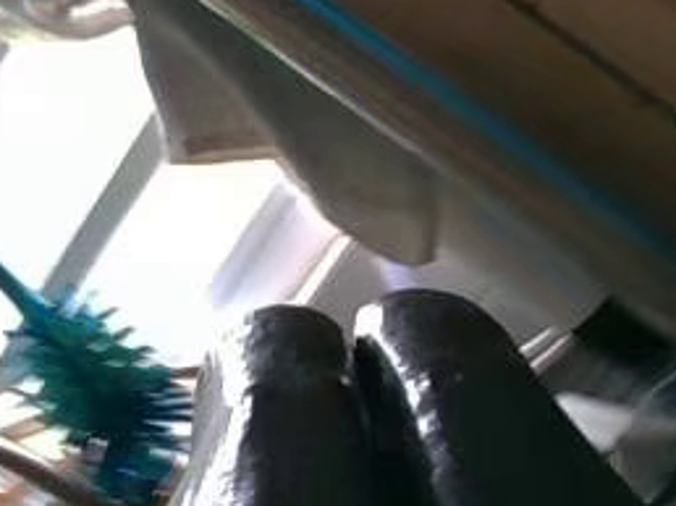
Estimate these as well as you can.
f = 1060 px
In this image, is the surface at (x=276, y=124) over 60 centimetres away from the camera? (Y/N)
N
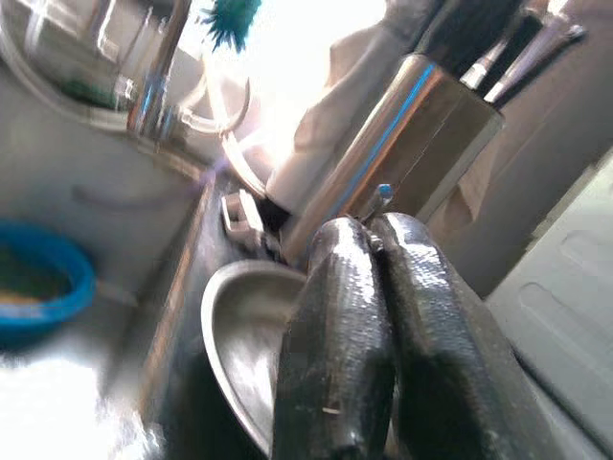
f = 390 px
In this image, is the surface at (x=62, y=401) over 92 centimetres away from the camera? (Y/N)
N
